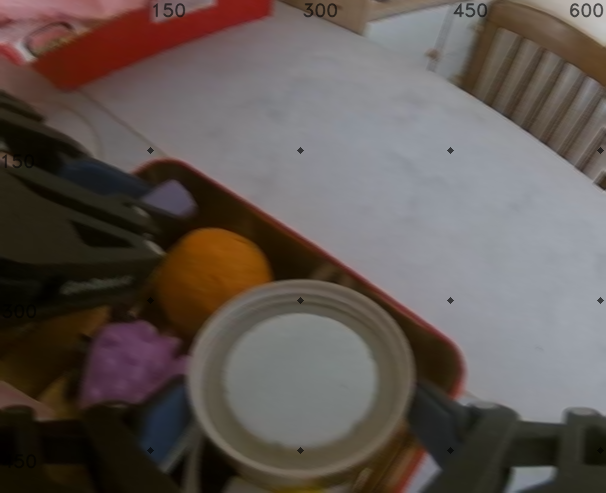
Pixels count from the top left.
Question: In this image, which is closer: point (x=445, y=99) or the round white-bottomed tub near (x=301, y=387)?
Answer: the round white-bottomed tub near (x=301, y=387)

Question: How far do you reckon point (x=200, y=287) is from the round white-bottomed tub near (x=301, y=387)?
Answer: 7.7 centimeters

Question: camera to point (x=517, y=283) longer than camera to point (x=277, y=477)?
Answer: yes

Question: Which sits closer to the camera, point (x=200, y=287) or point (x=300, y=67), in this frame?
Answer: point (x=200, y=287)

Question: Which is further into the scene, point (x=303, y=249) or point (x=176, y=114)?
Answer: point (x=176, y=114)

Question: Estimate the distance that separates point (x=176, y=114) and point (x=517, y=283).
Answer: 29.3 centimeters

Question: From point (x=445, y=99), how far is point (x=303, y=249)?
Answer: 31.6 centimeters

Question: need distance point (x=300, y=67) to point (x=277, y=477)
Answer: 39.6 centimeters

